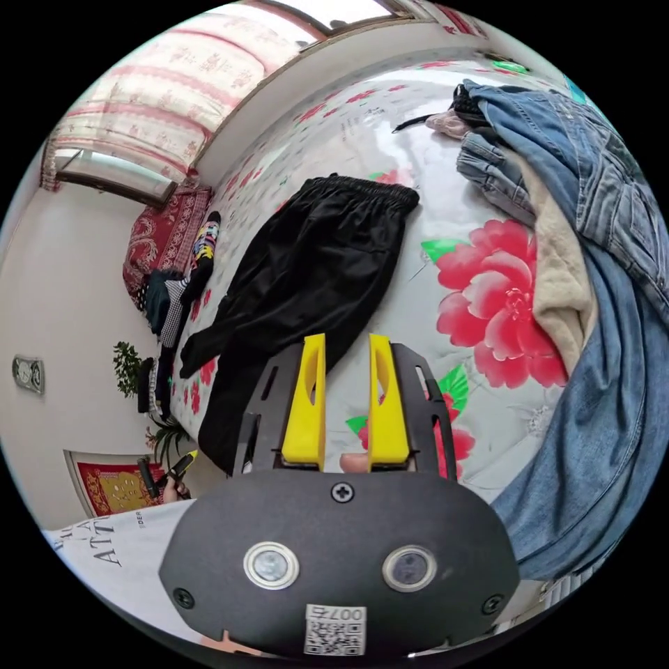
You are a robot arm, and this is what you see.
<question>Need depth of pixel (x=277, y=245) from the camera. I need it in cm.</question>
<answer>33.2 centimetres</answer>
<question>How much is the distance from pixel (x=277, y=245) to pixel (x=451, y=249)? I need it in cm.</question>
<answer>29.4 centimetres</answer>
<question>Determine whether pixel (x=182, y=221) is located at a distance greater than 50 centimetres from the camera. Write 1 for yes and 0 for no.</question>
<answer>1</answer>
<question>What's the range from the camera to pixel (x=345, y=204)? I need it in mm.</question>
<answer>240 millimetres</answer>
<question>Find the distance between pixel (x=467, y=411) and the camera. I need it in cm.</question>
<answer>14.6 centimetres</answer>
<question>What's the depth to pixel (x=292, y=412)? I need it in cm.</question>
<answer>7.3 centimetres</answer>
